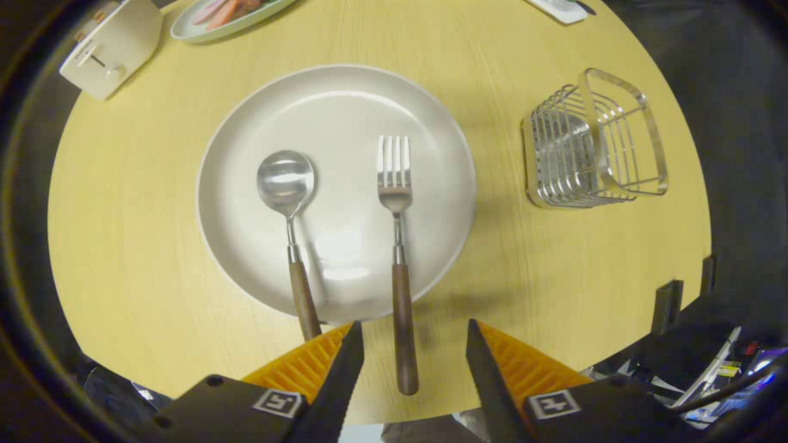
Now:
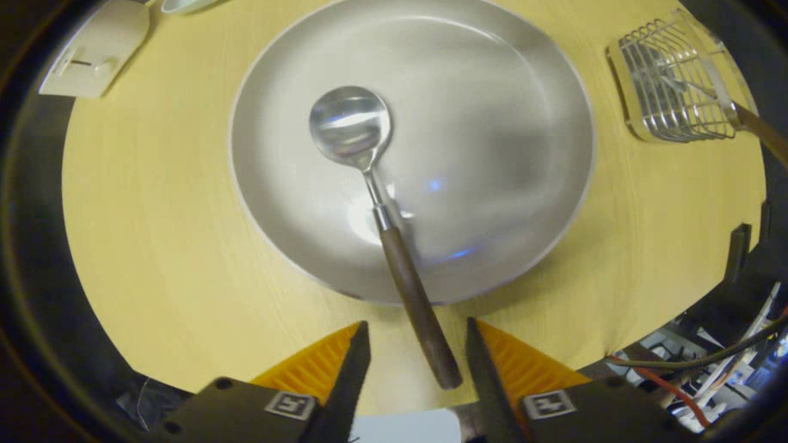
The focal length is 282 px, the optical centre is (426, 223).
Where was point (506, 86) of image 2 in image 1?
[412, 159]
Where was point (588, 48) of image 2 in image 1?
[504, 118]
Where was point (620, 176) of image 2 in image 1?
[514, 238]
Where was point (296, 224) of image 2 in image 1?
[235, 251]
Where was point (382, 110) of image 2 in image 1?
[310, 173]
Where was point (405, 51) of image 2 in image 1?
[339, 124]
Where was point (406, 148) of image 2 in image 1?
[324, 204]
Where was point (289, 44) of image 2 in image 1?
[254, 106]
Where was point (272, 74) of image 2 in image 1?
[238, 130]
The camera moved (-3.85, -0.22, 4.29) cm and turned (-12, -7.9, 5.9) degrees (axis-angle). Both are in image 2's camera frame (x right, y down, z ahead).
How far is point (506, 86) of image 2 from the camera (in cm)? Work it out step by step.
In image 1: (412, 159)
Lens distortion: too large to triangulate
Depth ≈ 14.6 cm
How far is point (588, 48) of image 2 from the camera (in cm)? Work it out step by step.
In image 1: (504, 118)
Lens distortion: too large to triangulate
Depth ≈ 15.2 cm
